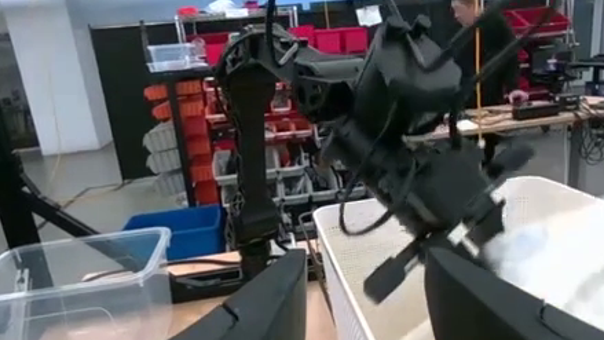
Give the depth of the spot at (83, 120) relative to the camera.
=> 17.8 feet
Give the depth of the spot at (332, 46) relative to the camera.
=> 8.3 feet
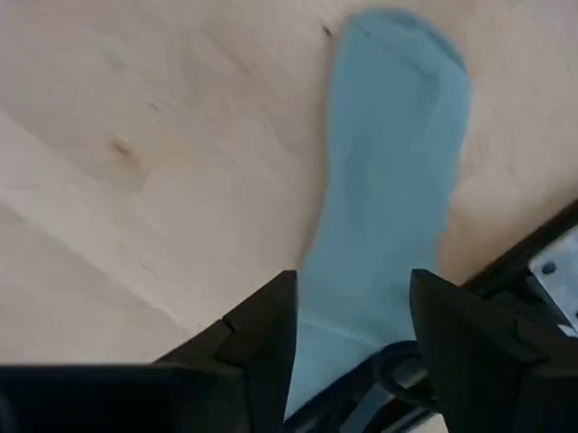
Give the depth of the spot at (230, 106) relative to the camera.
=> 0.7 feet
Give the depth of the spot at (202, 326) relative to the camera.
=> 0.9 feet
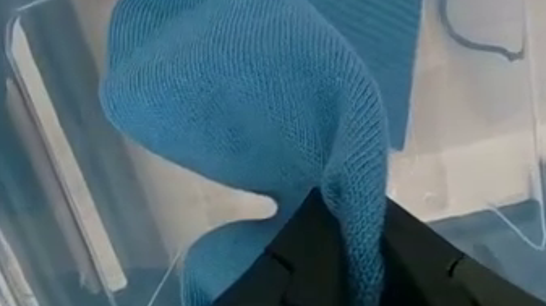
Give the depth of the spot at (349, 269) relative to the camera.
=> 0.3 feet
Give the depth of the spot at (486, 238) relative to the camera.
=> 1.0 feet
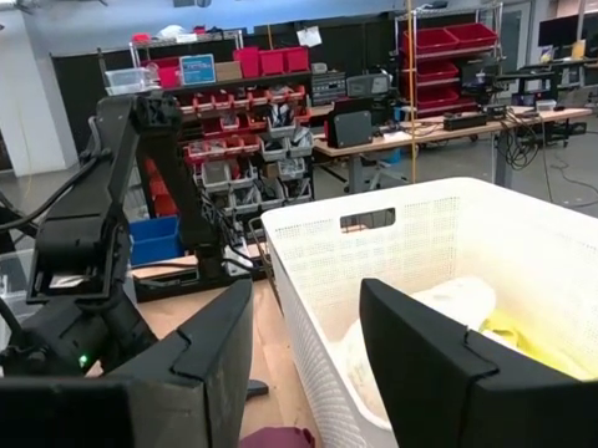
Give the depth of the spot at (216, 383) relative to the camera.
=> 0.2 feet
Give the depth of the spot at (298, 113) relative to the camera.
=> 8.2 feet
